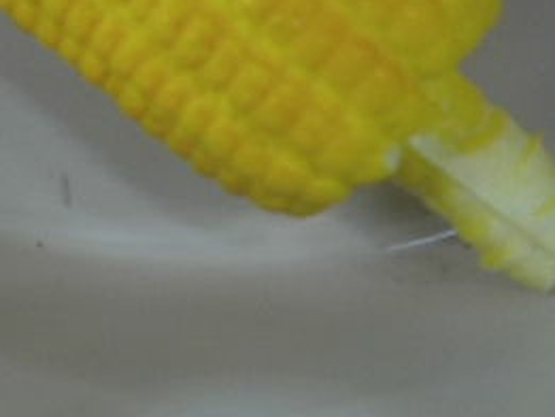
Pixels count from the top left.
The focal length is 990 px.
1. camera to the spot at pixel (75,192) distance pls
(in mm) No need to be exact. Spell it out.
One hundred seventy-five millimetres
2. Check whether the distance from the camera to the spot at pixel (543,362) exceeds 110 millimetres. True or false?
True
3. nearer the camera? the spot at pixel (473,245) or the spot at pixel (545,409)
The spot at pixel (545,409)
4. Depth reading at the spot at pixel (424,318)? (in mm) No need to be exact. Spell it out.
One hundred fifty-one millimetres
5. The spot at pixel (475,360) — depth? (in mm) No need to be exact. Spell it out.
One hundred forty millimetres
